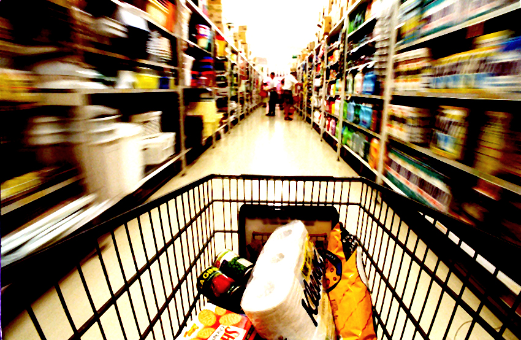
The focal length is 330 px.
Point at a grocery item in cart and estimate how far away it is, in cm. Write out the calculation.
Position in the image: (220, 288)
Endpoints: (200, 274), (239, 302)
Apparent size = √((239 − 200)² + (302 − 274)²) = 48 px
Actual size ≈ 10.5 cm
Distance from the camera = focal length × actual size / apparent size = 330 × 10.5 / 48 = 72.2 cm
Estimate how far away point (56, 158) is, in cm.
95.6
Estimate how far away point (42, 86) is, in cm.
85.8
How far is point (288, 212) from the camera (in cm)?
78.9
